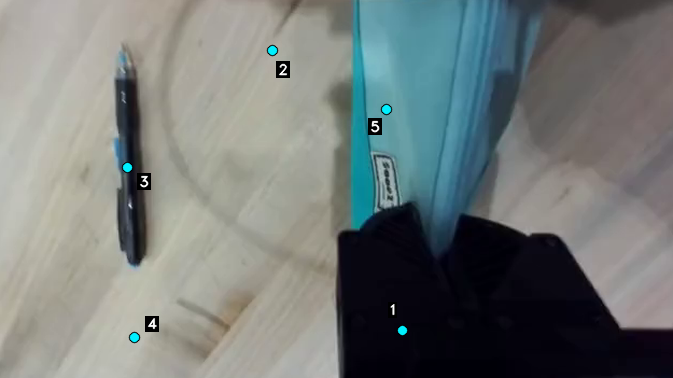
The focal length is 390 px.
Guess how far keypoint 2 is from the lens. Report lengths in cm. roughly 24.1 centimeters
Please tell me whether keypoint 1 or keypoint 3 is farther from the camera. keypoint 3
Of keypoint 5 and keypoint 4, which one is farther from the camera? keypoint 4
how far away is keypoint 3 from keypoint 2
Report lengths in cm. roughly 12.3 centimeters
